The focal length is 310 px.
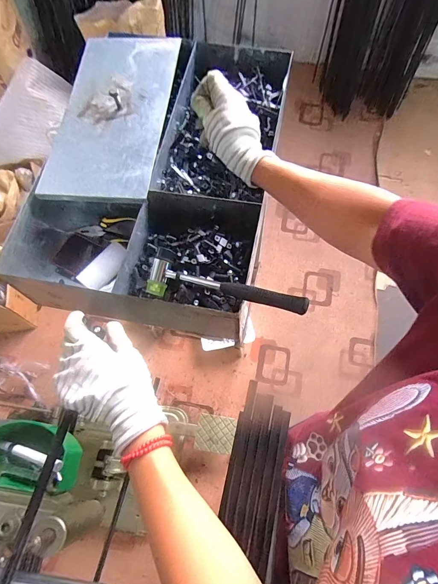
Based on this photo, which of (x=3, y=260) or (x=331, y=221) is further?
(x=3, y=260)

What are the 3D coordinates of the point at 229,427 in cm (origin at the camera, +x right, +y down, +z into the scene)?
(4.1, 54.2, 111.0)

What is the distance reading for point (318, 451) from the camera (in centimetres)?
30.0

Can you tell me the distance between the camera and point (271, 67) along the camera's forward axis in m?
0.805

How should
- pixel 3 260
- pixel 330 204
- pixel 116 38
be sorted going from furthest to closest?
pixel 116 38 → pixel 3 260 → pixel 330 204

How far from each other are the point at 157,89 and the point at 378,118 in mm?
1948

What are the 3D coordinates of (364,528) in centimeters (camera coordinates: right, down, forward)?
(8.7, 14.4, 15.8)

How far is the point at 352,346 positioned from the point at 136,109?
120.8cm

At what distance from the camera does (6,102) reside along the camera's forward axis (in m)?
1.536

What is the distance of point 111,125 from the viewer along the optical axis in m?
0.647

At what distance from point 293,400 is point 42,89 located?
1.774 m

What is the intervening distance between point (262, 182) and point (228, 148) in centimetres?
6.0

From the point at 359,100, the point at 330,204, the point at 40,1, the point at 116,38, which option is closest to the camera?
the point at 330,204

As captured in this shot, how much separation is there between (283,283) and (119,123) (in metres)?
1.081

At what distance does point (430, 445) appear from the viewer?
0.559ft

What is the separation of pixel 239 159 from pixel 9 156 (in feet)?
5.298

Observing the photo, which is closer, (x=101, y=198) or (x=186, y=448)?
(x=101, y=198)

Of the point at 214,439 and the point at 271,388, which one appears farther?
the point at 271,388

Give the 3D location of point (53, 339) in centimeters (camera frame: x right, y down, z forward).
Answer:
(-76.2, 25.0, 143.0)

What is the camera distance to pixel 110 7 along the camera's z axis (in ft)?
5.252

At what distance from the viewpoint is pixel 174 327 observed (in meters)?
0.561

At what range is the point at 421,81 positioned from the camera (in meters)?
2.178

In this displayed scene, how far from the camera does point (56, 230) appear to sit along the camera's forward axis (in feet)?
2.278
